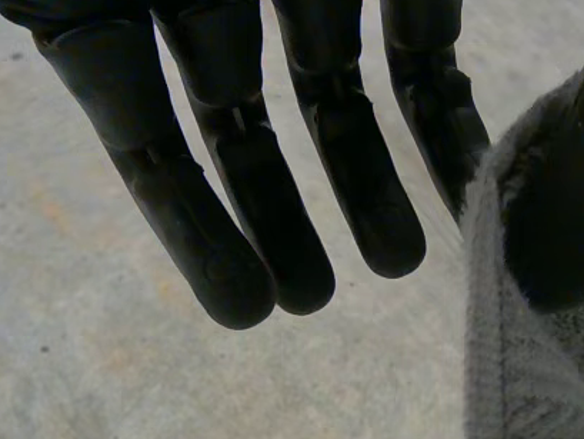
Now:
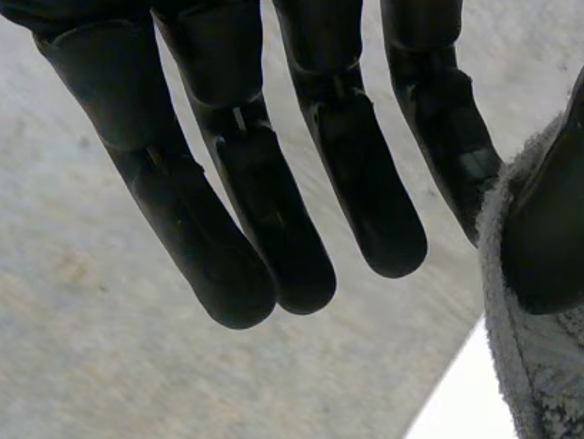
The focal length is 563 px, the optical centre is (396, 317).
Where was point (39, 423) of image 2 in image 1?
[167, 411]
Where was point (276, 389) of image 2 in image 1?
[376, 432]
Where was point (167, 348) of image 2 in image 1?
[289, 370]
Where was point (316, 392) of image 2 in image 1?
out of view
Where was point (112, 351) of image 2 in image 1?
[241, 361]
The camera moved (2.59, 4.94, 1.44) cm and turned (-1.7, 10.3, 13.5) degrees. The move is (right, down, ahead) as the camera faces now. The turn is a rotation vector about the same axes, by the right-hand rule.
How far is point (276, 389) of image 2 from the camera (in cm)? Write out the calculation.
In image 1: (376, 432)
Lens distortion: small
Without the rotation = (376, 432) rotated by (1.7, -10.3, -13.5) degrees = (300, 430)
Disparity in y = 430 − 389 = 41 px
Pixels from centre = 430 − 317 = 113 px
Depth = (focal length × move down − pixels from centre × move ahead) / disparity = (563 × 4.94 − 113 × 1.44) / 41 = (2781.22 − 162.72) / 41 = 2618.5 / 41 = 63.9 cm
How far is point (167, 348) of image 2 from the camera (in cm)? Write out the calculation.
In image 1: (289, 370)
Lens distortion: small
Without the rotation = (289, 370) rotated by (1.7, -10.3, -13.5) degrees = (195, 392)
Disparity in y = 392 − 348 = 44 px
Pixels from centre = 392 − 317 = 75 px
Depth = (focal length × move down − pixels from centre × move ahead) / disparity = (563 × 4.94 − 75 × 1.44) / 44 = (2781.22 − 108) / 44 = 2673.22 / 44 = 60.8 cm
